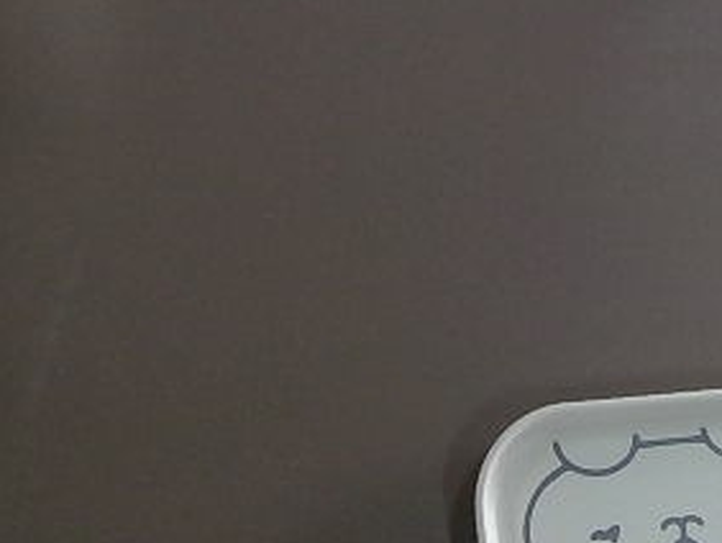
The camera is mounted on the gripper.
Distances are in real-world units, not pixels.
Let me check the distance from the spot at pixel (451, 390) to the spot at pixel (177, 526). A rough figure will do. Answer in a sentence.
Going straight from the spot at pixel (451, 390) to the spot at pixel (177, 526) covers 0.10 m.

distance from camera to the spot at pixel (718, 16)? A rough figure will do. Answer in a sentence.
The estimated depth of the spot at pixel (718, 16) from the camera is 0.45 m.

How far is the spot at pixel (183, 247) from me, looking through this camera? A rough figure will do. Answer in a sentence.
From the look of it, the spot at pixel (183, 247) is 0.41 m from the camera.

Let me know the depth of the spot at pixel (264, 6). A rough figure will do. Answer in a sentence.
The camera sees the spot at pixel (264, 6) at a depth of 0.43 m.

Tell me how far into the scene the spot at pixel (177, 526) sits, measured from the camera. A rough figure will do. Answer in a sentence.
The spot at pixel (177, 526) sits 0.39 m from the camera.

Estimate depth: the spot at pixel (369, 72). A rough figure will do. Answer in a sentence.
Relative to the camera, the spot at pixel (369, 72) sits at a depth of 0.43 m.

